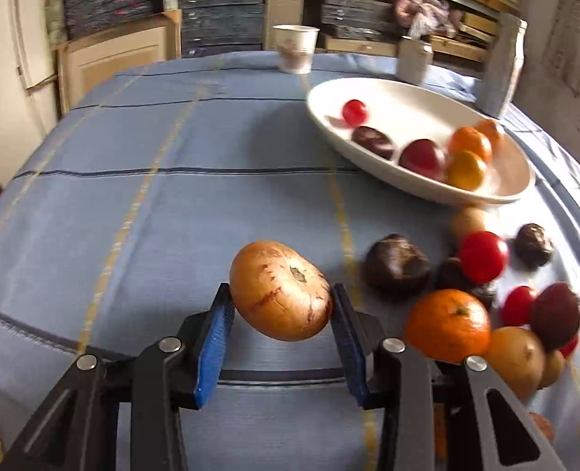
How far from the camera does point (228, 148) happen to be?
0.256 meters

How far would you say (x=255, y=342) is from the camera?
139mm

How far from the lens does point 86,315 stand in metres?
0.136

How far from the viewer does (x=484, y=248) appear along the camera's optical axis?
0.128 metres

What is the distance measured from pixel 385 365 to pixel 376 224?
0.137 metres

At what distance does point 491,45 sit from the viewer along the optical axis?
1.078 ft

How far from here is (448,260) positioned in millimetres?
159

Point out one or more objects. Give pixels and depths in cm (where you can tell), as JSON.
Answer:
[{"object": "white oval bowl", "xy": [511, 190]}, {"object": "tan speckled fruit", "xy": [280, 290], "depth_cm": 10.2}]

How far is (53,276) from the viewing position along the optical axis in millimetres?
148

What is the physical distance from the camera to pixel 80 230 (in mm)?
178

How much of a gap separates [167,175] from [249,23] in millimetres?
1200

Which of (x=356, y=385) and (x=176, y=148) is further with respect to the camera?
(x=176, y=148)

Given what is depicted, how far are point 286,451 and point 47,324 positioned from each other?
159 millimetres

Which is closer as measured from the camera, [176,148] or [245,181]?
[245,181]

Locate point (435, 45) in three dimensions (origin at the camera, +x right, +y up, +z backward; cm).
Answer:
(68.9, 87.5, -98.0)

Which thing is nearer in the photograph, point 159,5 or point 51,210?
point 51,210

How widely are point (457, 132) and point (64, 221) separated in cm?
36.0

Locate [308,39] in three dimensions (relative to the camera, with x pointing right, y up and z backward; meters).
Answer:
(0.034, 0.324, -0.391)
